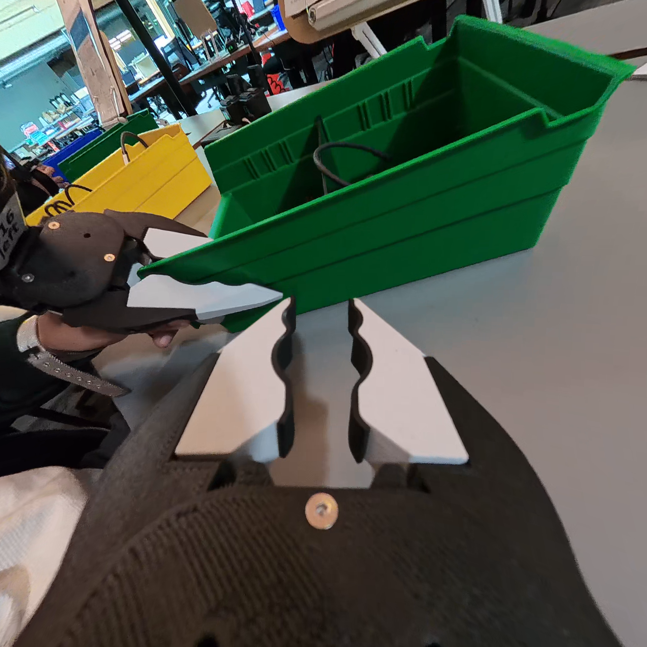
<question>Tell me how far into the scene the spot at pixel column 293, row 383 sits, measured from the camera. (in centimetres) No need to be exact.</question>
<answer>Depth: 21 centimetres.</answer>
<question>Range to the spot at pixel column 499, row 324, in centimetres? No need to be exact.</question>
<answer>Somewhere near 18 centimetres.</answer>
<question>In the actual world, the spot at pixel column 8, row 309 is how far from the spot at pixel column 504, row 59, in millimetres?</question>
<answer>Looks like 566 millimetres.</answer>
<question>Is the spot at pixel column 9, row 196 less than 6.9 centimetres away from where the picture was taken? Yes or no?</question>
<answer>no</answer>
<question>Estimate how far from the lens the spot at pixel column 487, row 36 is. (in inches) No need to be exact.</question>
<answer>Close to 8 inches.</answer>
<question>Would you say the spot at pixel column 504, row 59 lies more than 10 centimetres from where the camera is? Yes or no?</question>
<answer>yes</answer>
